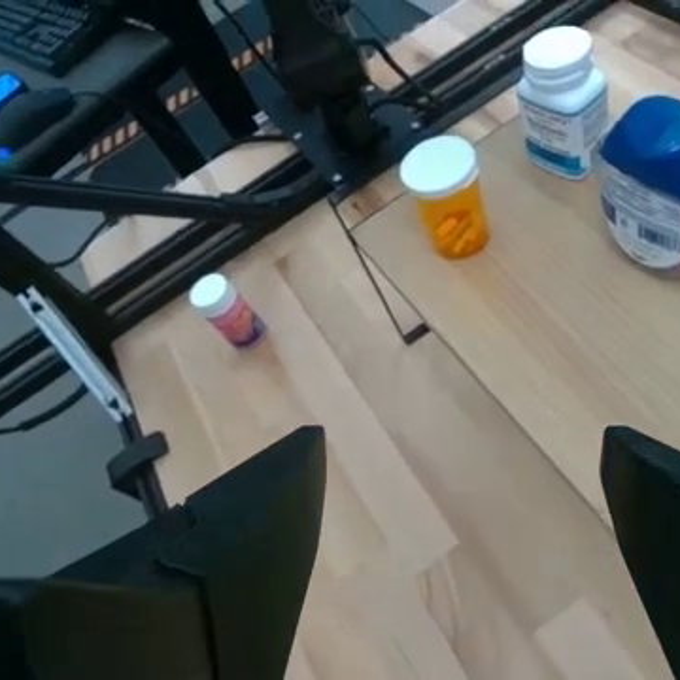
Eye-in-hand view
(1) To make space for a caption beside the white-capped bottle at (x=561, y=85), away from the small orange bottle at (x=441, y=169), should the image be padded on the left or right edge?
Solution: Right
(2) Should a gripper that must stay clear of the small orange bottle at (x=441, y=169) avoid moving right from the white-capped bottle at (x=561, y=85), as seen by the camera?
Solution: No
